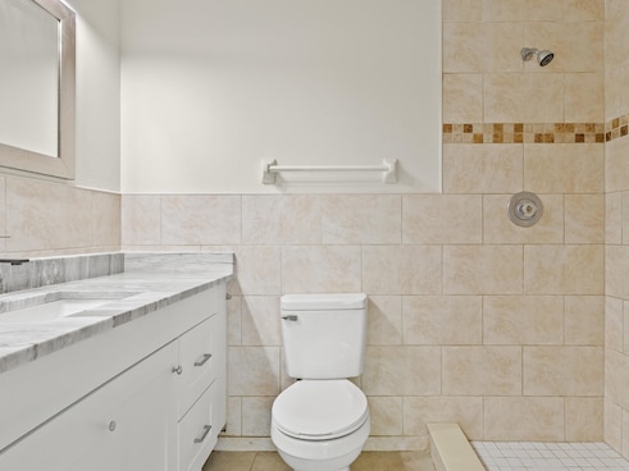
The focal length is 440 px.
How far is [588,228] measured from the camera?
2.04m

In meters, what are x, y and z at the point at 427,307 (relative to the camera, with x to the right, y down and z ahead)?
(0.55, 0.35, 2.09)

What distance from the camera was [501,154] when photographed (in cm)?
207

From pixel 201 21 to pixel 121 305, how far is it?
1.59 metres

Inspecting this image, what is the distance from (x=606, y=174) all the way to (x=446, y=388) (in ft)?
4.21

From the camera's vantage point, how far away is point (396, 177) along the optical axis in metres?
2.09

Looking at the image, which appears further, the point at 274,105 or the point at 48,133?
the point at 274,105

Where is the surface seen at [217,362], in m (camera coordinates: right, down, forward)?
(-0.43, 0.57, 1.96)

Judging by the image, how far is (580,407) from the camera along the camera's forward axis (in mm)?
2037

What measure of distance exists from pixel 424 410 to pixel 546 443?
602 mm

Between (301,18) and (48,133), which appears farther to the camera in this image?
(301,18)

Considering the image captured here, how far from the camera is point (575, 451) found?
1.96 metres

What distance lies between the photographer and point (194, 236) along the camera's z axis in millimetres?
2176

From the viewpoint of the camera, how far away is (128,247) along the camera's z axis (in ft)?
7.24

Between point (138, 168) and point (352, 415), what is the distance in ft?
5.07

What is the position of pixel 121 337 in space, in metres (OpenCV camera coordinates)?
(-0.48, 0.25, 1.11)

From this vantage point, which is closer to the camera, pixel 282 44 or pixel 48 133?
pixel 48 133

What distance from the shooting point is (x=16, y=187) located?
5.17ft

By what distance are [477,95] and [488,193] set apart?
48 centimetres

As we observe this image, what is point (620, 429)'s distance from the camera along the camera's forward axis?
191cm

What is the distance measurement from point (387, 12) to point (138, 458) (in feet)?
6.86
